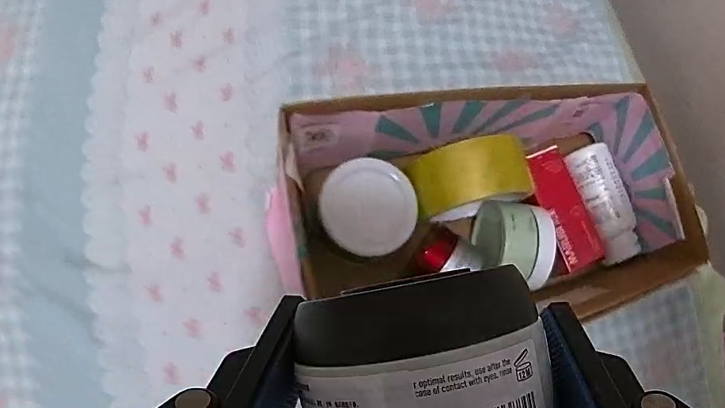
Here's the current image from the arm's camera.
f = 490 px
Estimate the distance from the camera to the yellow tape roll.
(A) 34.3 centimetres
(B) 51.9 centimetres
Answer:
(A)
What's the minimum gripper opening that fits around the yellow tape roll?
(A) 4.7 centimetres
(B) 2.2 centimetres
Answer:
(A)
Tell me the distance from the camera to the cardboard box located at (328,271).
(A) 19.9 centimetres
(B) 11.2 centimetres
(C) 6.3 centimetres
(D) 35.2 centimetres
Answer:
(D)
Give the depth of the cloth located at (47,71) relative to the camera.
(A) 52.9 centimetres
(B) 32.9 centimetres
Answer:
(B)
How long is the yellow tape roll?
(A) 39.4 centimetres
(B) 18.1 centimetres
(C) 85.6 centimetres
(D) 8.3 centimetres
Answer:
(D)
